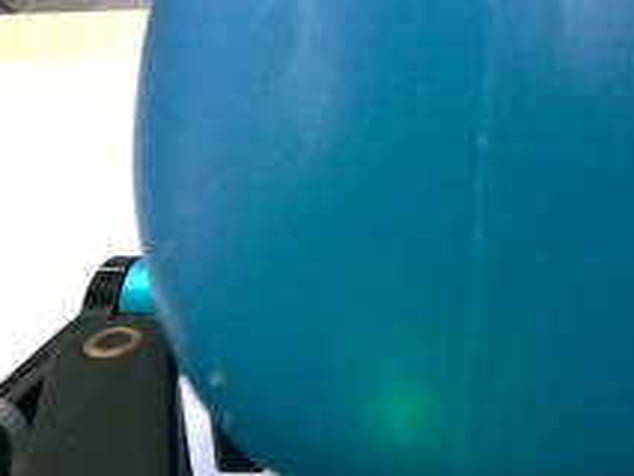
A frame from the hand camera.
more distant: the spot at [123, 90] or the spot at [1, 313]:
spot at [123, 90]
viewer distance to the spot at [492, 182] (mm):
53
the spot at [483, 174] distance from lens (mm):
53
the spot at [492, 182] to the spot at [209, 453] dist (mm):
163
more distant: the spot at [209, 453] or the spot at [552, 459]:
spot at [209, 453]
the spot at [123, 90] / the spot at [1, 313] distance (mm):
161
